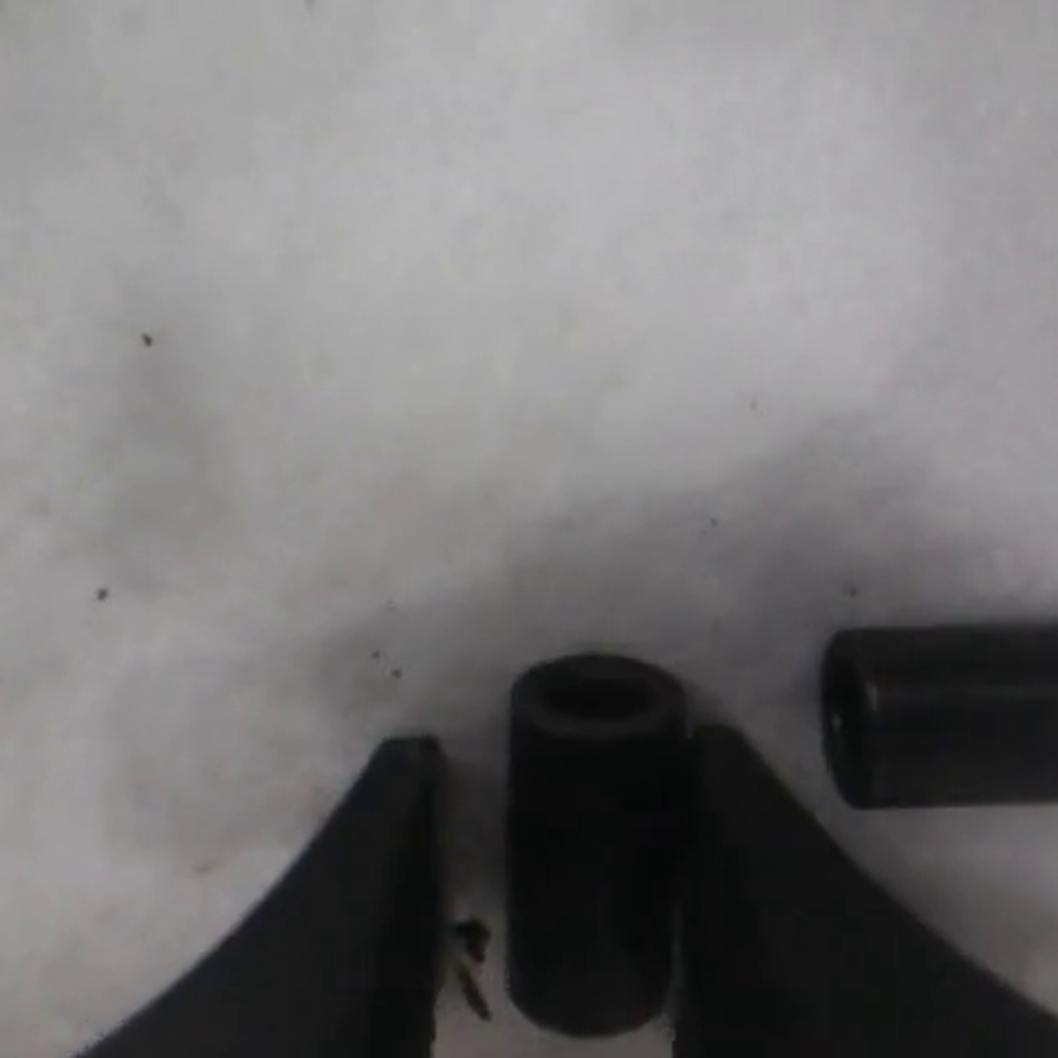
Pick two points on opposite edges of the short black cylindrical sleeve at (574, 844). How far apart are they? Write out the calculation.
Real size ≈ 1.8 cm
Edge pixels: (504, 842), (683, 848)
Size in the image = √((683 - 504)² + (848 - 842)²) = 179 px
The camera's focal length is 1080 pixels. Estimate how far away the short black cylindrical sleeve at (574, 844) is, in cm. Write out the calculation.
Depth = focal length · real size / size in the image = 1080 · 1.8 / 179 = 10.9 cm
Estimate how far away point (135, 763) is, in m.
0.11
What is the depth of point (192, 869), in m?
0.12
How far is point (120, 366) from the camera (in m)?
0.10
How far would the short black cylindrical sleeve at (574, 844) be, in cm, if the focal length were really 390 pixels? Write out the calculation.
Depth = focal length · real size / size in the image = 390 · 1.8 / 179 = 3.9 cm
